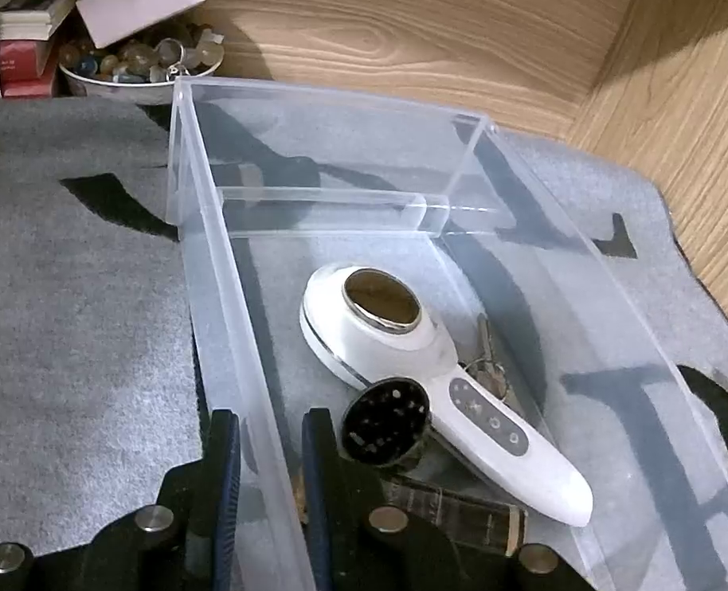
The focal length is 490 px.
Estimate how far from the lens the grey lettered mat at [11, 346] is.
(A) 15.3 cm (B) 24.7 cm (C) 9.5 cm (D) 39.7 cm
(A) 15.3 cm

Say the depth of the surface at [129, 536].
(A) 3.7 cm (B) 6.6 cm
(B) 6.6 cm

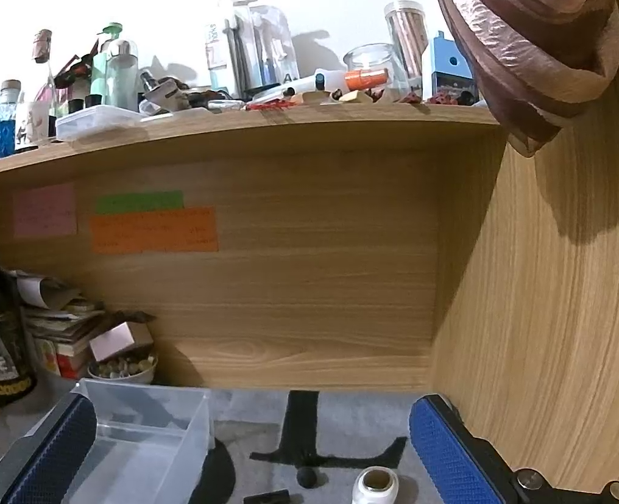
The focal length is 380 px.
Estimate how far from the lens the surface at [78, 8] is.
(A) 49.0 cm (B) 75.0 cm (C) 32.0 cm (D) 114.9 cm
(A) 49.0 cm

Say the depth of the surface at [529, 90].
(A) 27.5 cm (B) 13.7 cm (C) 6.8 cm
(B) 13.7 cm

